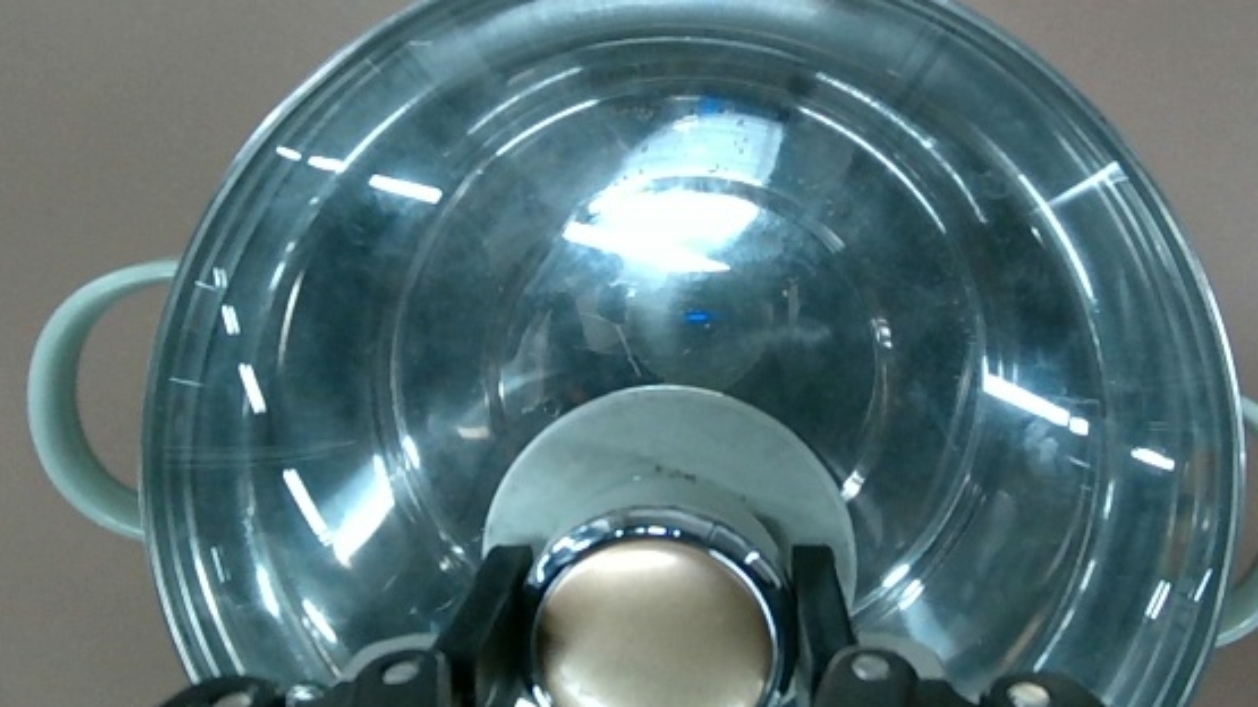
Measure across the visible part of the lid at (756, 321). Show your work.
Actual size ≈ 20.8 cm
Edges: (175, 284), (1224, 351)
Size in the image = sqrt((1224 - 175)^2 + (351 - 284)^2) = 1051 px
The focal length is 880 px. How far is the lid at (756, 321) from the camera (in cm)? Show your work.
Depth = focal length * actual size / size in the image = 880 * 20.8 / 1051 = 17.4 cm
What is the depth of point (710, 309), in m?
0.216
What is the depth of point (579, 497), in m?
0.148
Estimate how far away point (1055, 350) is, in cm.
18.5
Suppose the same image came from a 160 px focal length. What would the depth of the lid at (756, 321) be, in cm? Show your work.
Depth = focal length * actual size / size in the image = 160 * 20.8 / 1051 = 3.2 cm
